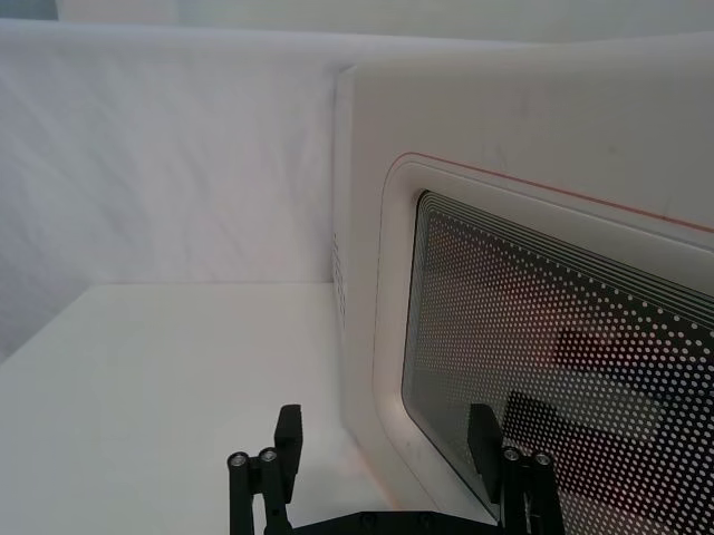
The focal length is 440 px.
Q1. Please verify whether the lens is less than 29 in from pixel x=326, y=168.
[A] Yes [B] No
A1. A

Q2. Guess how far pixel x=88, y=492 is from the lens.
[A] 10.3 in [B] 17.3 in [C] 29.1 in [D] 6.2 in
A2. A

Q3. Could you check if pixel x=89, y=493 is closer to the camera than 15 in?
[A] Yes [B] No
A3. A

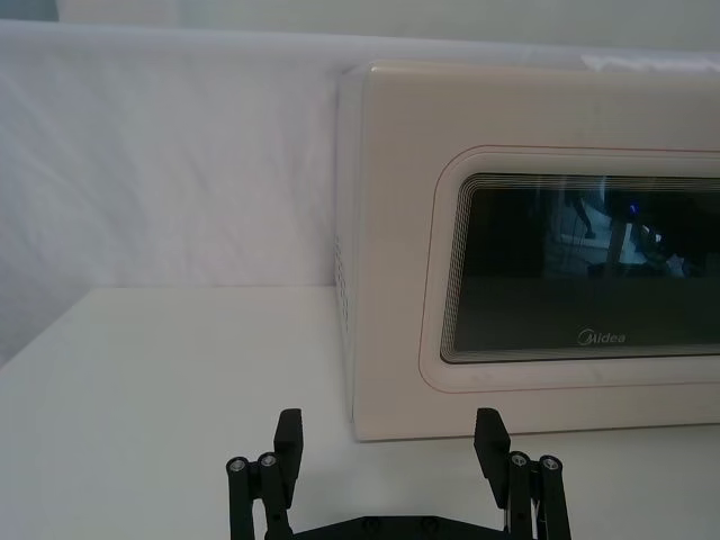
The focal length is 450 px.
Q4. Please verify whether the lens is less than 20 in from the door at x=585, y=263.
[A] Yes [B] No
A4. A

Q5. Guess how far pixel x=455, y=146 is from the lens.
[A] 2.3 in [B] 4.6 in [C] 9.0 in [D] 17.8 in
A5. C

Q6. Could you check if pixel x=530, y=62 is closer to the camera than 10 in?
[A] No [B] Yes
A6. A

